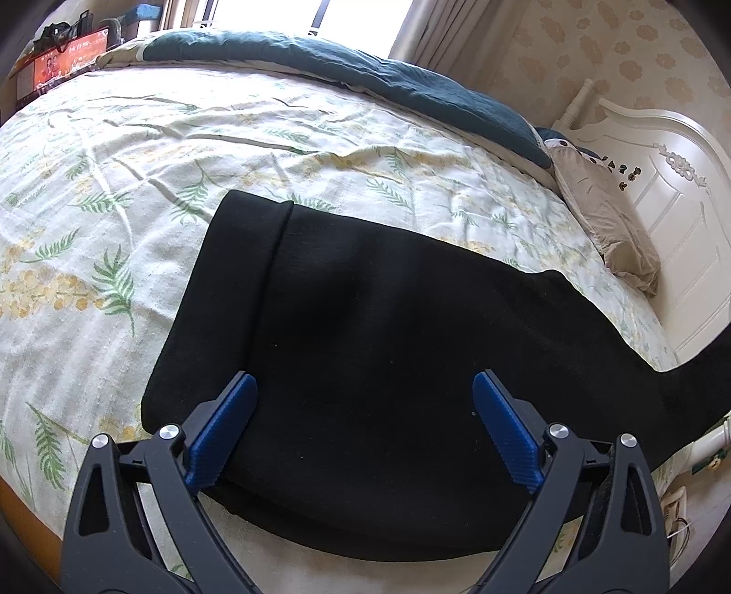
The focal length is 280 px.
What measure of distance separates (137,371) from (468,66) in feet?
5.823

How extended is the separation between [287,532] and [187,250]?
0.520 feet

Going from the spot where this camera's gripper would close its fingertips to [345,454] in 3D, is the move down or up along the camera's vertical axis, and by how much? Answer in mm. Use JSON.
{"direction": "down", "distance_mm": 31}

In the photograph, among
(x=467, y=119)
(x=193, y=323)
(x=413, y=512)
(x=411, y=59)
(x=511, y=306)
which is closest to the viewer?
(x=413, y=512)

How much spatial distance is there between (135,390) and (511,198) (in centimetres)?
57.3

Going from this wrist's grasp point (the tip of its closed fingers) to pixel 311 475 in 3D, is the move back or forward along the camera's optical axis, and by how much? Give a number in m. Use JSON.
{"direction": "back", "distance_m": 0.037}

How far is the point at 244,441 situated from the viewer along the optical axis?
0.310 feet

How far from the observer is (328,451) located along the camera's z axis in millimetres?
103

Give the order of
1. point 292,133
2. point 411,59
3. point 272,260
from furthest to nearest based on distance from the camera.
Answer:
point 411,59 > point 292,133 > point 272,260

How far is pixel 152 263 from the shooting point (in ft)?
0.430

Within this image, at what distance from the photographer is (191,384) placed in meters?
0.101

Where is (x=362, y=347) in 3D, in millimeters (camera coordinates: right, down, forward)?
(-1, 23, 130)

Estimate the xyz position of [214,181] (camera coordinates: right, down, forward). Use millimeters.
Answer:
(-120, -92, 188)

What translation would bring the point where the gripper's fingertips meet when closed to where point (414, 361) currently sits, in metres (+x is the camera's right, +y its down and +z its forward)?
(0.025, -0.003, 0.004)

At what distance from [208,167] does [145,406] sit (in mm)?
194

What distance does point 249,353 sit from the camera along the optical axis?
11.8 centimetres

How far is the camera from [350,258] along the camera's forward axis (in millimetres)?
157

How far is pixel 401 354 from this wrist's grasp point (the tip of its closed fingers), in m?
0.019

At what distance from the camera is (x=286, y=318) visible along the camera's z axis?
12.9 cm

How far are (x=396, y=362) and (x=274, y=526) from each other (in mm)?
95

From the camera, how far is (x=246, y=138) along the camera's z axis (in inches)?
9.98

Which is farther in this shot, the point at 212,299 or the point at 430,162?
the point at 430,162

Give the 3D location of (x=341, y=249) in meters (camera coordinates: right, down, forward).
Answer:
(-0.014, -0.027, 0.159)

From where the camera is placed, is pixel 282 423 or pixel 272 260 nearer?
pixel 282 423

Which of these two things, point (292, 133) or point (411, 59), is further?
point (411, 59)

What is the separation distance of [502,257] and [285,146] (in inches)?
10.34

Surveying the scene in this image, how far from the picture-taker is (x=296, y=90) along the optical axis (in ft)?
1.481
